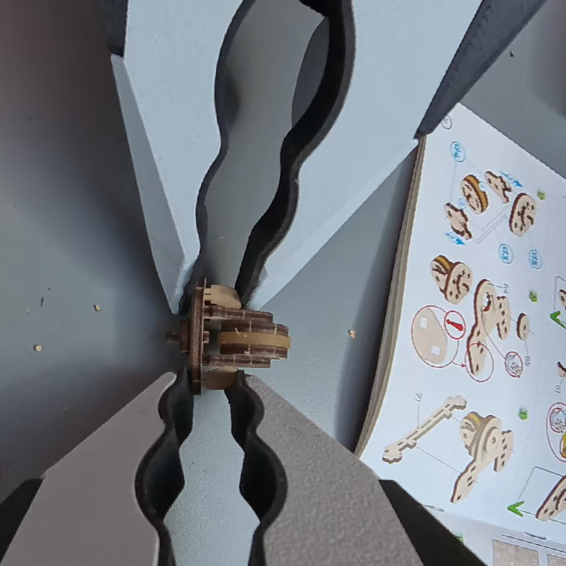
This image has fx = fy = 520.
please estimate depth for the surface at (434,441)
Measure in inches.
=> 7.3 inches
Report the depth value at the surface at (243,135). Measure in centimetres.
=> 18.3 centimetres
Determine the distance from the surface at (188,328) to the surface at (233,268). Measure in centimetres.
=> 3.3 centimetres
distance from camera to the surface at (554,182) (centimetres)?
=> 25.8 centimetres
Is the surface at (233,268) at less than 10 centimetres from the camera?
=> No
